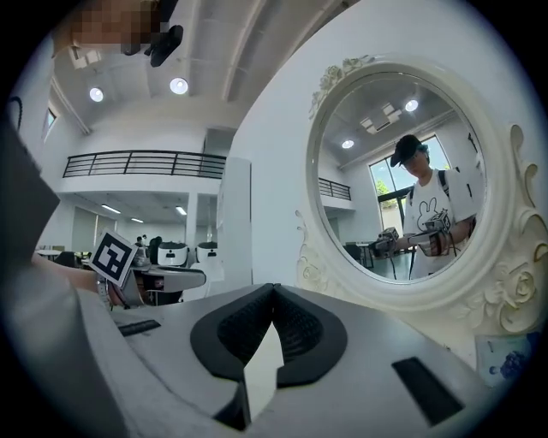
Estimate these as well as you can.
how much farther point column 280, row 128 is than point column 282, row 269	9.1 cm
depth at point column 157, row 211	356.1 cm
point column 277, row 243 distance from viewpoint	65.1 cm
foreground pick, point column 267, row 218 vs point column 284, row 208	point column 284, row 208
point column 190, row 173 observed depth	316.8 cm
